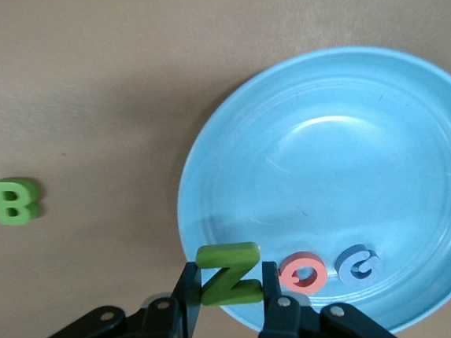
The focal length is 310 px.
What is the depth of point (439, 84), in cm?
16.5
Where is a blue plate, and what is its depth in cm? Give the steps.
Location: (345, 148)
Endpoints: (318, 255), (398, 52)
Size in pixels = sqrt((398 - 318)**2 + (255 - 52)**2) = 218 px
Actual size ~ 14.0 cm
Depth = focal length * actual size / size in pixels = 310 * 14.0 / 218 = 19.9 cm
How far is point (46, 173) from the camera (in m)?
0.203
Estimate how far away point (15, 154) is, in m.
0.199
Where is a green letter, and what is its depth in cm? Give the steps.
Location: (237, 258)
Endpoints: (227, 244), (232, 303)
Size in pixels = sqrt((232 - 227)**2 + (303 - 244)**2) = 59 px
Actual size ~ 2.9 cm
Depth = focal length * actual size / size in pixels = 310 * 2.9 / 59 = 15.2 cm
